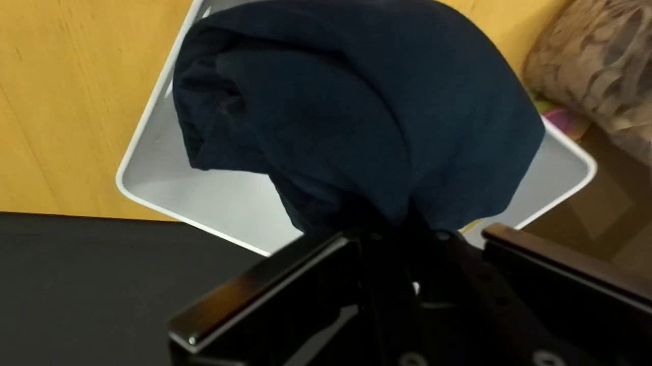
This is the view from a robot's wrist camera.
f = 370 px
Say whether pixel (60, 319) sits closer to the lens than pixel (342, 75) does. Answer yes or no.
No
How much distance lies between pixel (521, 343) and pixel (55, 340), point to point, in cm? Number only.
67.3
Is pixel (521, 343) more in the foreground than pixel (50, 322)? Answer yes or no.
Yes
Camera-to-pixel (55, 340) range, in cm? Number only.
54.8
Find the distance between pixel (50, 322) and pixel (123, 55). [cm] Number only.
41.5
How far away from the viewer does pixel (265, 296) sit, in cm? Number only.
9.7
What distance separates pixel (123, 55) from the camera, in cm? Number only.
44.7
